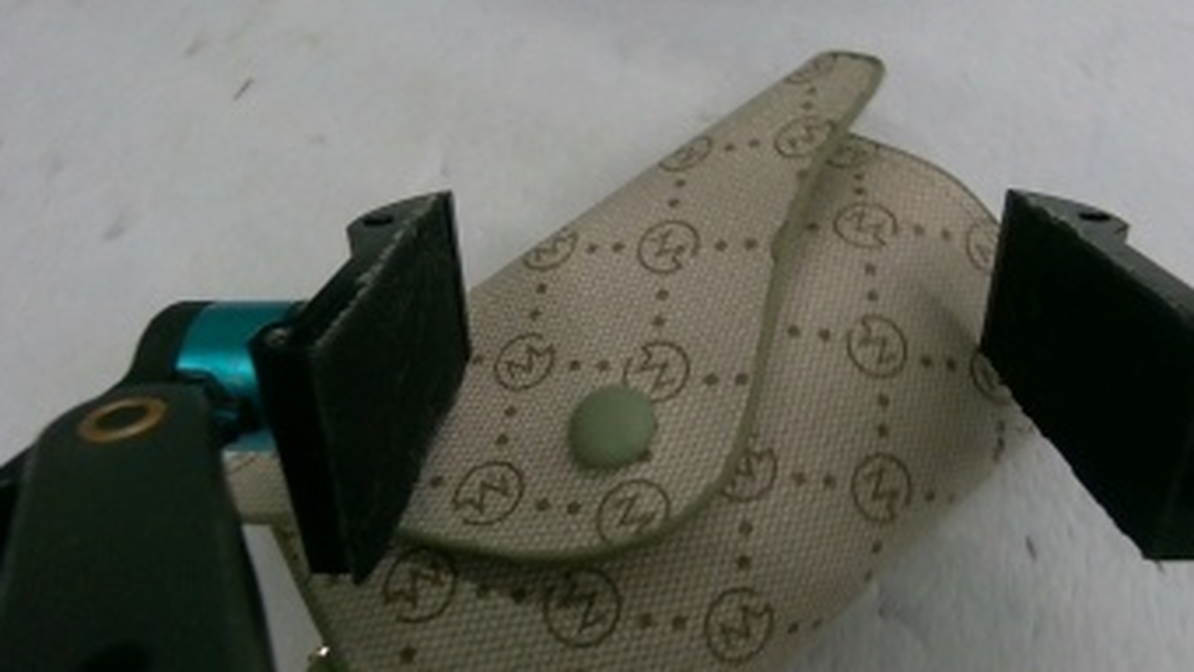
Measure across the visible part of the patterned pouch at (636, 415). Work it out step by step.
Actual size ~ 6.2 cm
Endpoints: (523, 260), (803, 644)
Apparent size = sqrt((803 - 523)**2 + (644 - 260)**2) = 475 px
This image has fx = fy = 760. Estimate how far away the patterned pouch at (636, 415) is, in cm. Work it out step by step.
Distance = focal length * actual size / apparent size = 760 * 6.2 / 475 = 9.9 cm
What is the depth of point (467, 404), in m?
0.09
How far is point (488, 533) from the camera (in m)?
0.08
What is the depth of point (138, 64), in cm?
14.1
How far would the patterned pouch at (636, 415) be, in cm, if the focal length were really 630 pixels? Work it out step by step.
Distance = focal length * actual size / apparent size = 630 * 6.2 / 475 = 8.2 cm
